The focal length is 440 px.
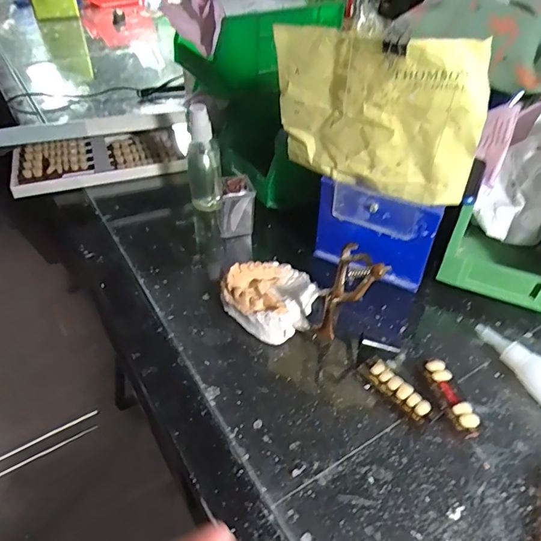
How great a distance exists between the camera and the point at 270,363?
0.339 metres

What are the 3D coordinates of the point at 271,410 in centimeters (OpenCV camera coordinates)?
(0.1, 9.9, 31.1)

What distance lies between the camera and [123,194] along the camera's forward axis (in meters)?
0.535

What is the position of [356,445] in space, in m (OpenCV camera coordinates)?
(0.057, 0.116, 0.294)

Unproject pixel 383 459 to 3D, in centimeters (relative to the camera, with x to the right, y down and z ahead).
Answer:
(7.3, 12.2, 28.6)

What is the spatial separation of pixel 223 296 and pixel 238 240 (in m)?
0.098

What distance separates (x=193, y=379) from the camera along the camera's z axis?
0.331m

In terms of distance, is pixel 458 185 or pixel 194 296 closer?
pixel 458 185

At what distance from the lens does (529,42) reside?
1.671ft

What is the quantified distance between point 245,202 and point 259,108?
156mm

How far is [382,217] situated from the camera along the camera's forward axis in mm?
367

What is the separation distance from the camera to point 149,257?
0.431 m

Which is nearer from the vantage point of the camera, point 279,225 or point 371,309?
point 371,309

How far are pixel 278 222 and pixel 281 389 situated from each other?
0.204m

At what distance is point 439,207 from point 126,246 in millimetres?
298

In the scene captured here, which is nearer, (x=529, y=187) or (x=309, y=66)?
(x=309, y=66)

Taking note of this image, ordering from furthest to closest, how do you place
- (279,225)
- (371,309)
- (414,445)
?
1. (279,225)
2. (371,309)
3. (414,445)

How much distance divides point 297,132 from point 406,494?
272mm

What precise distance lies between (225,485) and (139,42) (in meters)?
1.141

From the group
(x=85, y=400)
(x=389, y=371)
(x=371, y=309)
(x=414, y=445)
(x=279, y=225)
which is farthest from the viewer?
(x=85, y=400)

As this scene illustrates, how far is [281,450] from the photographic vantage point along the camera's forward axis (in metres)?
0.290

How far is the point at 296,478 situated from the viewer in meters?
0.277

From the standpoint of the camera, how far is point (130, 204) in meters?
0.536
